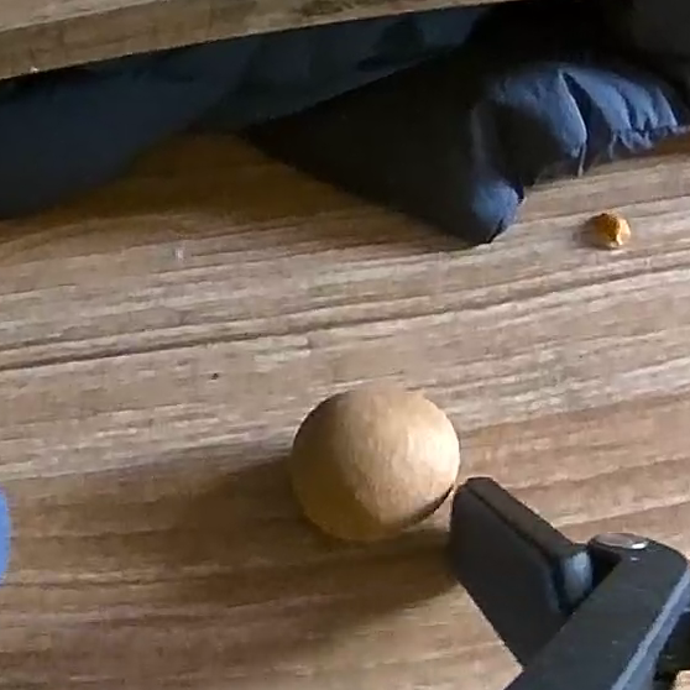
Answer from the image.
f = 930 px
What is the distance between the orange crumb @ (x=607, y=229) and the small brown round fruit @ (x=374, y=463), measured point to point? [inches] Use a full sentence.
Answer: Taking depth into account, the orange crumb @ (x=607, y=229) and the small brown round fruit @ (x=374, y=463) are 3.2 in apart.
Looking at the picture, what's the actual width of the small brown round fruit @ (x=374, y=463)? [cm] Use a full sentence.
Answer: The true width of the small brown round fruit @ (x=374, y=463) is 3.0 cm.
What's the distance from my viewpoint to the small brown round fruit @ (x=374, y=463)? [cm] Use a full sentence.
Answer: The estimated depth of the small brown round fruit @ (x=374, y=463) from the camera is 14.5 cm.
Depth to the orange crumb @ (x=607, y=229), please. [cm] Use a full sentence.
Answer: From where the picture was taken, the orange crumb @ (x=607, y=229) is about 18.6 cm away.
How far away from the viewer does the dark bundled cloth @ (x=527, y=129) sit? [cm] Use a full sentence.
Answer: The distance from the camera to the dark bundled cloth @ (x=527, y=129) is 17.6 cm.
